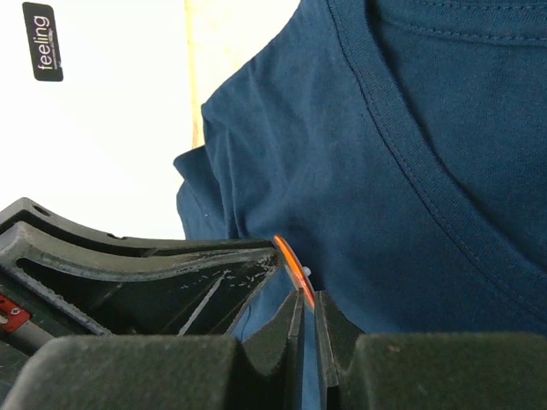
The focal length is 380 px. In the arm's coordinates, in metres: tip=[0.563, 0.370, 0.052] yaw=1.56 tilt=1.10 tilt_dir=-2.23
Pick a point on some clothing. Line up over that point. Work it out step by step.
Clothing: at (413, 150)
Where the gripper would land: (354, 285)
Offset right in the image: about 0.033 m
Offset up in the image: about 0.056 m
Image right, in the arm's axes = (cos(yaw), sin(yaw)) = (cos(1.56), sin(1.56)) = (0.011, 1.000)
Image up, in the arm's axes = (-sin(yaw), cos(yaw)) = (-1.000, 0.011)
Move = offset right * image right + offset up * image up = 0.033 * (0.011, 1.000) + 0.056 * (-1.000, 0.011) = (-0.056, 0.034) m
New position = tip + move = (0.563, 0.370) + (-0.056, 0.034) = (0.507, 0.404) m
Length of the move = sqrt((-0.056)^2 + 0.034^2) = 0.066 m
Lined up before the move (within 0.02 m)? 0.066 >= 0.02, so no
